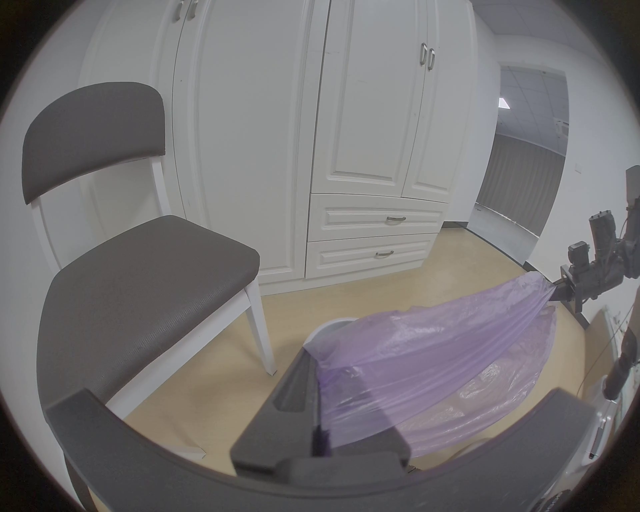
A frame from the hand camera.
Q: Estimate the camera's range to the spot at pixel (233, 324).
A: The range from the camera to the spot at pixel (233, 324) is 59.9 centimeters.
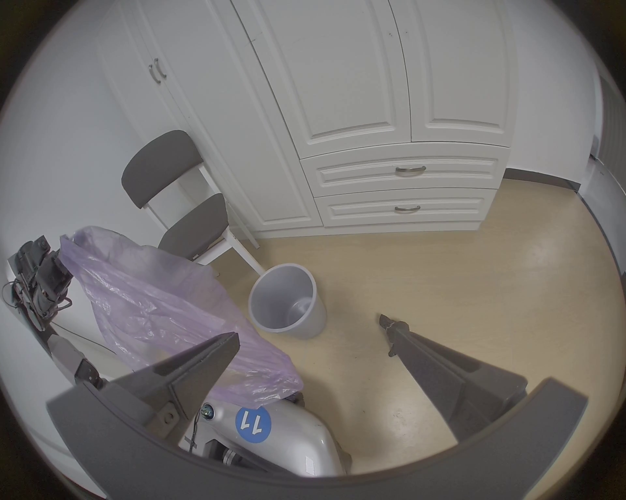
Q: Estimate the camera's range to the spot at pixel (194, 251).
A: The range from the camera to the spot at pixel (194, 251) is 45.9 centimeters.
